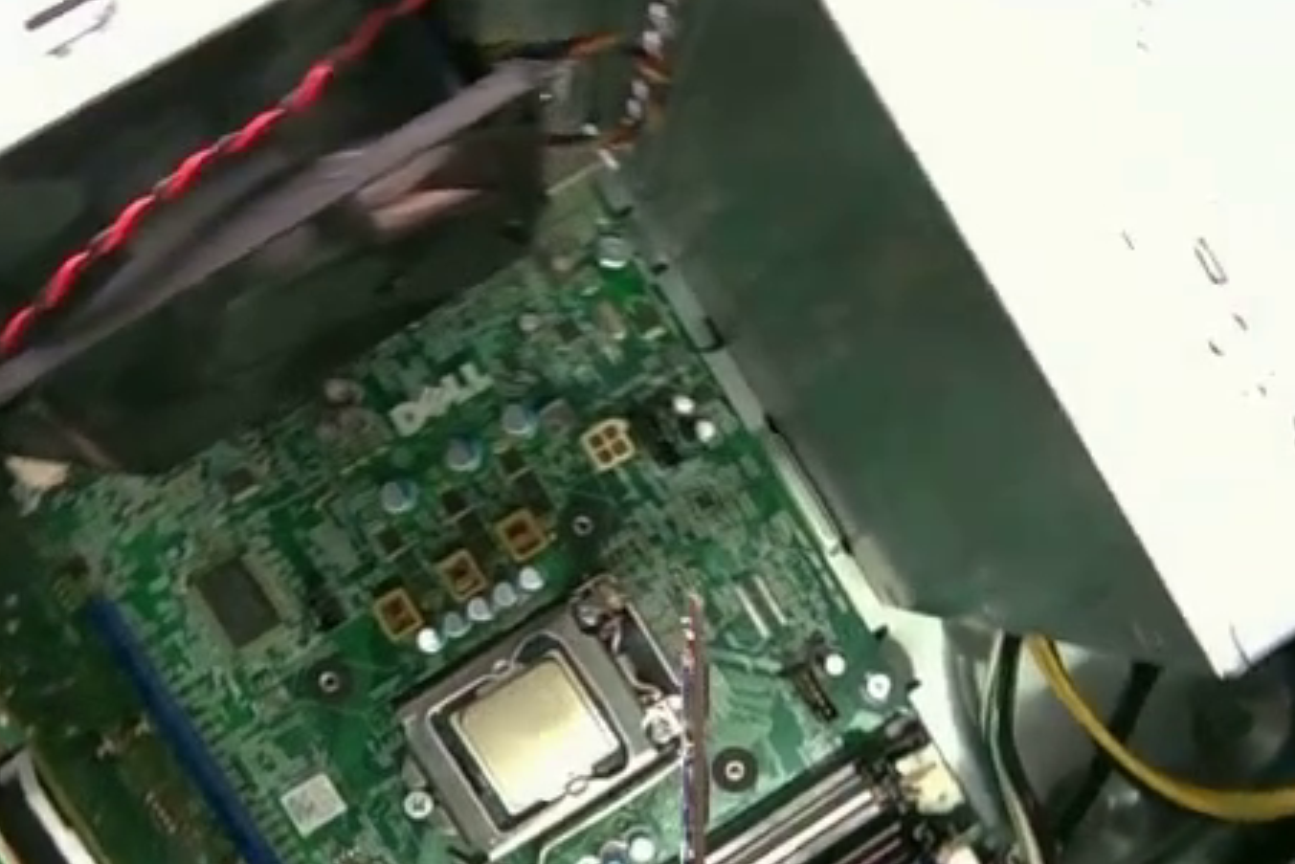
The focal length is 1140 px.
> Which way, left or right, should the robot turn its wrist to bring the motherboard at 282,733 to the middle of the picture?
left
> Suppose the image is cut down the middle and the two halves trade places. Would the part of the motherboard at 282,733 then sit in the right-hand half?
yes
